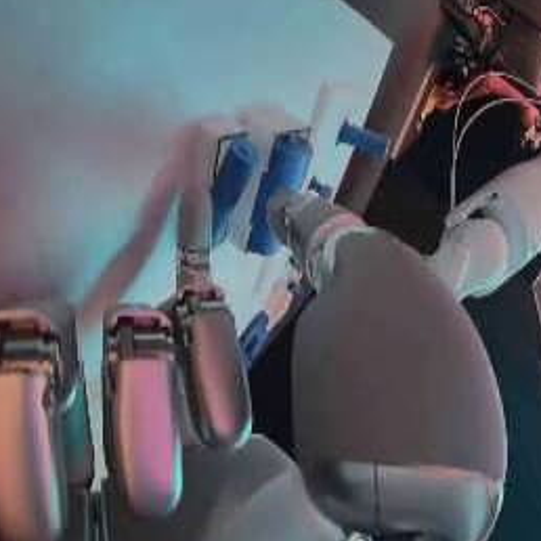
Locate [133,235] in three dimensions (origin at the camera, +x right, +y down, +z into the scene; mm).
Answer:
(-60, -12, 114)

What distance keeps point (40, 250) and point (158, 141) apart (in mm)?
55

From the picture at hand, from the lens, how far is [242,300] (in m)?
0.27

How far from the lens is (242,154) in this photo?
0.392 ft

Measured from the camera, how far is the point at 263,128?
131 mm

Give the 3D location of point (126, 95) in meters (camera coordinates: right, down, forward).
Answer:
(-0.047, -0.048, 0.080)

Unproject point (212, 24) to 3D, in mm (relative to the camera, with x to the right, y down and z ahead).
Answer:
(-21, -77, 93)

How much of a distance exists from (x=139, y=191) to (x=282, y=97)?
0.10 metres

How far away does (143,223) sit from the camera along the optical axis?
116mm

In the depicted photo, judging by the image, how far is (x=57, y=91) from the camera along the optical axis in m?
0.06

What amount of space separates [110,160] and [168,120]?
2.7cm

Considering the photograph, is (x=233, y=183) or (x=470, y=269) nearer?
(x=233, y=183)

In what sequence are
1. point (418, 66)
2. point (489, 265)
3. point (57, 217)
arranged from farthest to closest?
point (418, 66), point (489, 265), point (57, 217)

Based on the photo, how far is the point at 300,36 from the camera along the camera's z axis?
140 millimetres

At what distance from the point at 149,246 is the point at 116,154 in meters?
0.05

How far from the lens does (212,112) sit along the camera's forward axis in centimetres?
11.8

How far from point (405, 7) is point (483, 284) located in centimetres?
30.0

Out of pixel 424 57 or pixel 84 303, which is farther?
pixel 424 57

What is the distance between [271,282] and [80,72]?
26.8cm

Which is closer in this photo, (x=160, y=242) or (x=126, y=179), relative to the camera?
(x=126, y=179)

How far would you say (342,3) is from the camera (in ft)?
0.51

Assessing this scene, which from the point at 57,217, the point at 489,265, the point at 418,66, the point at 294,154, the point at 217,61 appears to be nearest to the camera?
the point at 57,217

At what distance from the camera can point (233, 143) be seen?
119 mm
